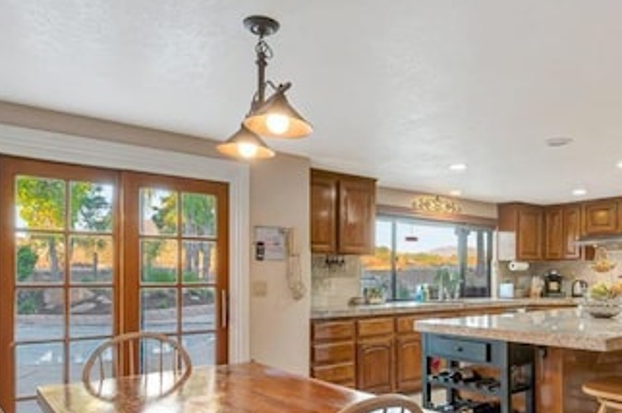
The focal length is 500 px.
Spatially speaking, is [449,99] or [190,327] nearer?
[449,99]

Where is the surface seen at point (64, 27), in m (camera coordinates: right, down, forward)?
(-0.95, -0.69, 2.33)

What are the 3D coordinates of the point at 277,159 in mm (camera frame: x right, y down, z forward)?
(-231, -350, 4212)

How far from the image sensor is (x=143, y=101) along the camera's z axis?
125 inches

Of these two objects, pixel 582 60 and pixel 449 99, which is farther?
pixel 449 99

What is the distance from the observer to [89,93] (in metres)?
3.10

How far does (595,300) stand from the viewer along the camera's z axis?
3.36 meters

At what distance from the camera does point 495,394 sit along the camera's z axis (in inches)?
113

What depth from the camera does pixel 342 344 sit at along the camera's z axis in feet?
14.4

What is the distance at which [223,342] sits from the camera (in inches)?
149

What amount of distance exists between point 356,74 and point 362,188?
2460 mm

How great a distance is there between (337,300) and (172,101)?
8.97 feet

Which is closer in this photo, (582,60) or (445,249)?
(582,60)

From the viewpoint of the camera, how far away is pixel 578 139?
3.52 meters

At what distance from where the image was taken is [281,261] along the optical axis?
13.5 feet

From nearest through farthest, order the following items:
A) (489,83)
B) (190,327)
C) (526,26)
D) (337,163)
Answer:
(526,26) < (489,83) < (190,327) < (337,163)

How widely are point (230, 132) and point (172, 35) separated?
4.66 ft

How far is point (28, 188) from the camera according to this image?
11.1 ft

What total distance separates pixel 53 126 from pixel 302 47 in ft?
6.06

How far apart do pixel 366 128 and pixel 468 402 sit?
1.98 metres

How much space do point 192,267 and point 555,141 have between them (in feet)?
9.26

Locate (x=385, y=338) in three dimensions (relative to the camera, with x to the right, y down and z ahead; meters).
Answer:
(0.73, 1.29, 4.66)

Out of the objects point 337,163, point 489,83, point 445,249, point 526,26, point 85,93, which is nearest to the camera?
point 526,26
